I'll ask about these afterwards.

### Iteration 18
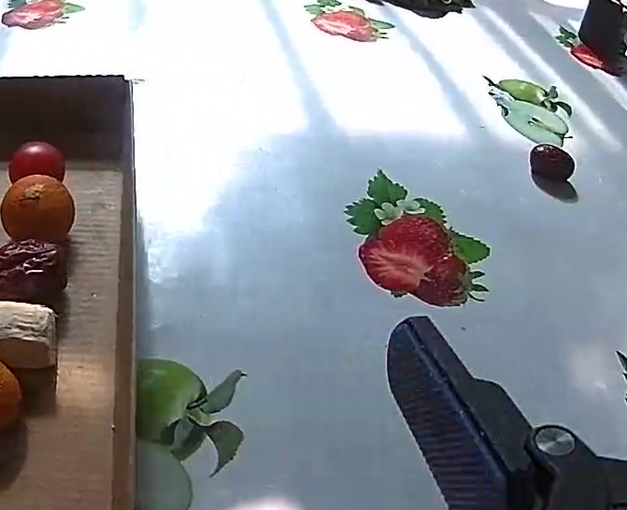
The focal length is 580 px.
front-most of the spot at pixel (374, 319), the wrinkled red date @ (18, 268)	the wrinkled red date @ (18, 268)
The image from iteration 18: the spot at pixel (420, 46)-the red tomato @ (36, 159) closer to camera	the red tomato @ (36, 159)
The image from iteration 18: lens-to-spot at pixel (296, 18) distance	0.456 metres

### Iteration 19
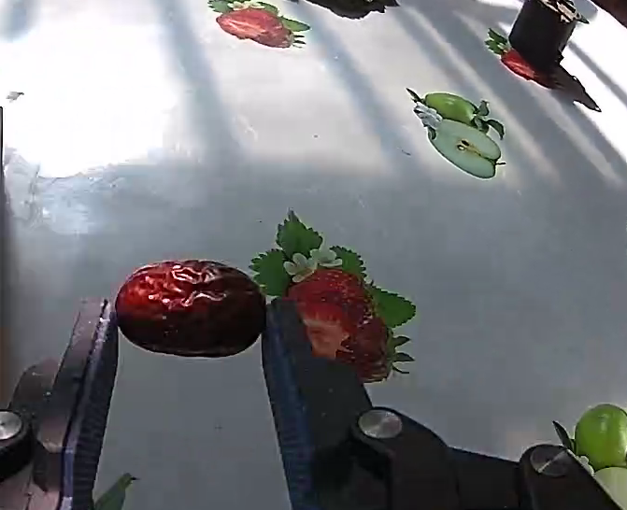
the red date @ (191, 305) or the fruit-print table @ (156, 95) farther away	the fruit-print table
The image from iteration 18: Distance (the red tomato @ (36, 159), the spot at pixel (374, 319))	0.182 metres
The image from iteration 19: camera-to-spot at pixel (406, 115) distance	0.382 metres
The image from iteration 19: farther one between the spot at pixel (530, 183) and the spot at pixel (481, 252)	the spot at pixel (530, 183)
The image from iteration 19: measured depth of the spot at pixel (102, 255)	0.245 metres
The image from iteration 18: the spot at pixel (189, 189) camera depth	0.302 metres
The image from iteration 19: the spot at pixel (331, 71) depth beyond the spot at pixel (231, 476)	0.189 metres
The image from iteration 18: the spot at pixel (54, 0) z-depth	0.435 metres
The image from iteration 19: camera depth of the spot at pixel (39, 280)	0.227 metres
